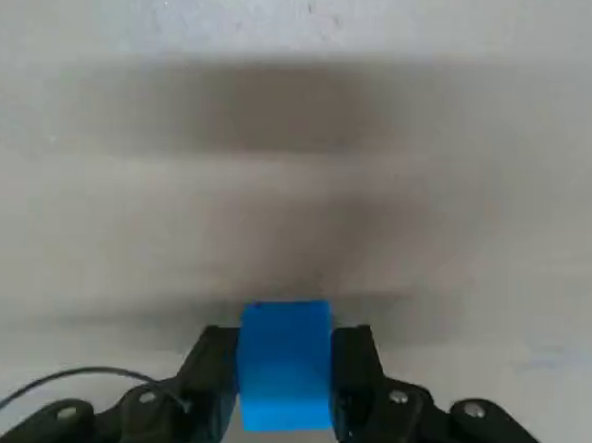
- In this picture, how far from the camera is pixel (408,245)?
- Estimated at 0.162 meters.
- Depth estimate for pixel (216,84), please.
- It's about 0.139 meters away.
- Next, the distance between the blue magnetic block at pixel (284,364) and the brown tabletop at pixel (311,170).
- ~0.069 meters
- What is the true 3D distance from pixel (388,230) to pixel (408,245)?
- My estimate is 0.011 meters.
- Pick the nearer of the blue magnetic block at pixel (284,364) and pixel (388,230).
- Going with the blue magnetic block at pixel (284,364).
